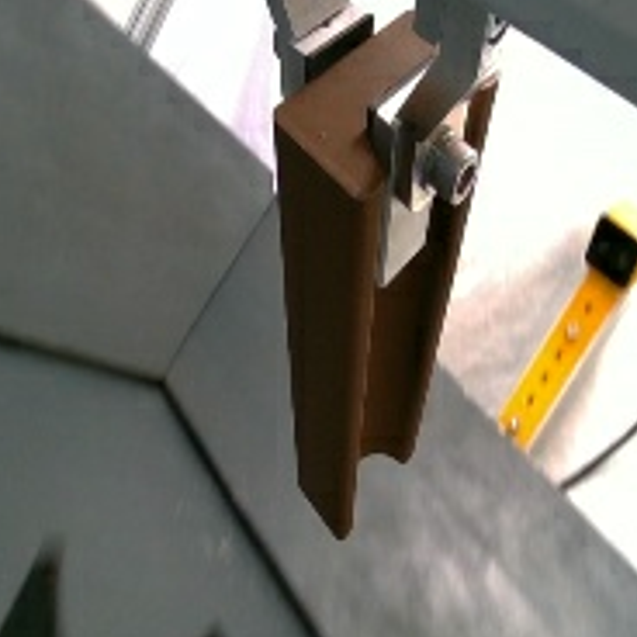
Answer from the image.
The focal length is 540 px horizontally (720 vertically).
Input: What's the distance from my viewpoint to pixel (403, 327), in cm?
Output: 18.2
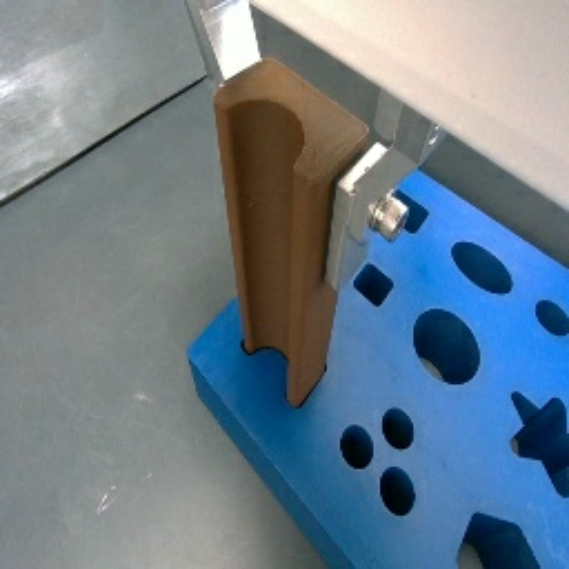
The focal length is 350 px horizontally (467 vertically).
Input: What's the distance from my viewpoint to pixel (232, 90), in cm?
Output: 12.2
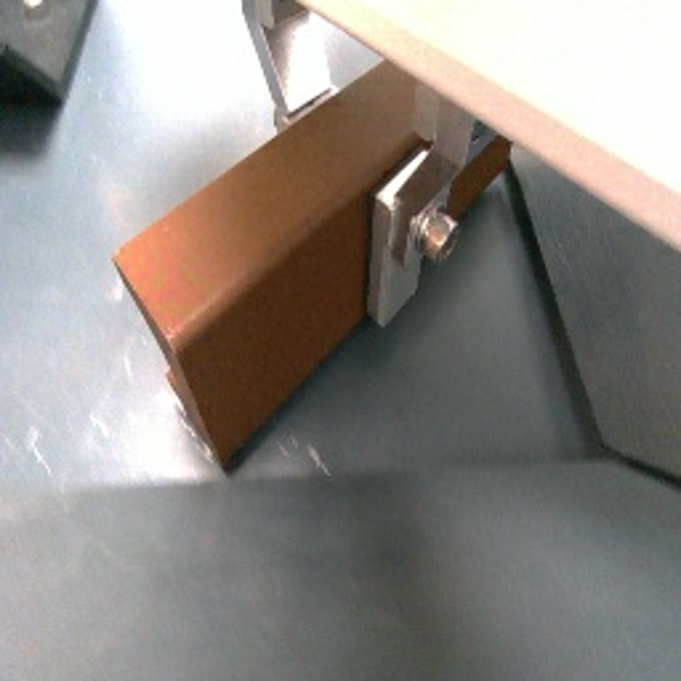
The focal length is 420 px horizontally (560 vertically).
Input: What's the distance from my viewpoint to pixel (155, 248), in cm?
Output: 9.3
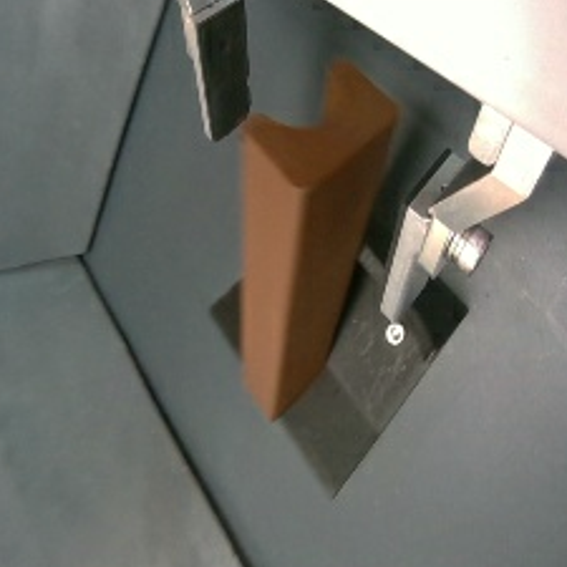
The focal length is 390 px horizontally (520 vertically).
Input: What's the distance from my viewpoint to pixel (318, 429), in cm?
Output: 24.0
